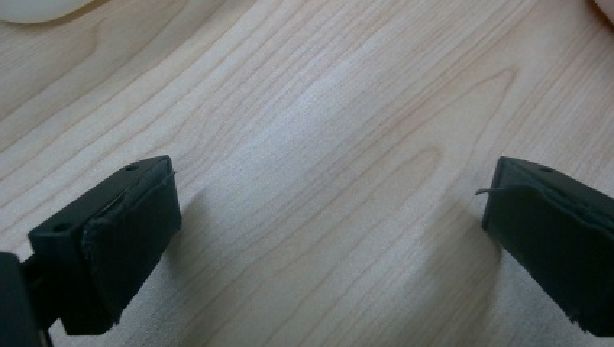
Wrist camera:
estimated 3D distance, point [252, 275] to point [91, 62] (millimetres): 102
estimated 3D distance, point [7, 240] to point [559, 200] (millimetres): 142
estimated 3D distance, point [349, 41] to point [416, 210] (millimetres): 71
point [91, 62] camera distance (millimetres): 119
point [416, 210] z distance from camera (millimetres): 97
closer to camera (point [349, 41] vs point [559, 200]): point [559, 200]
measured depth of point [7, 240] (millimetres): 94
